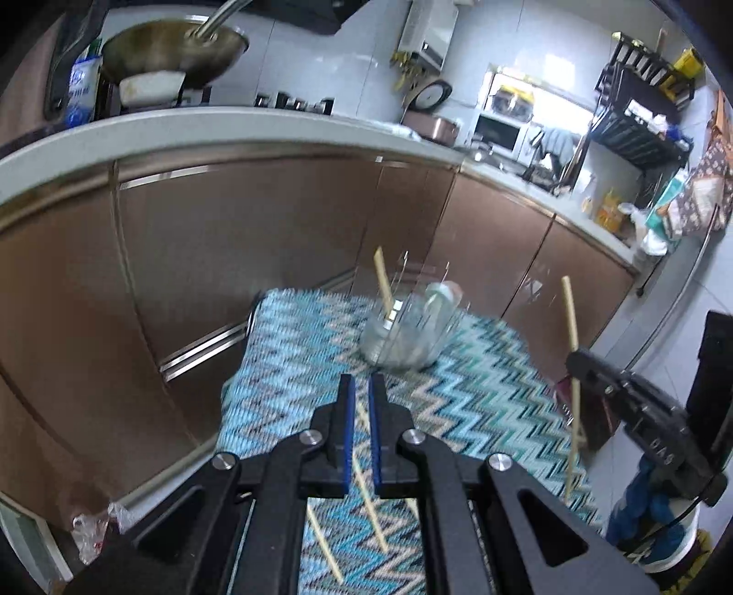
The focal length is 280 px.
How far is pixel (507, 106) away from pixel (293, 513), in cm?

Straight line: 183.3 cm.

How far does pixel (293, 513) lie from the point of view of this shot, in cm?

That's 5.3 cm.

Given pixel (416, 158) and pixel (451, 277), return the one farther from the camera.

Pixel (451, 277) is deeper.

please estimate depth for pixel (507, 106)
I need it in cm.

About 114.5 cm.

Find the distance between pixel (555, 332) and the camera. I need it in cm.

I'd estimate 103.6 cm.

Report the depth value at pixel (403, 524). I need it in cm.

25.7 cm.

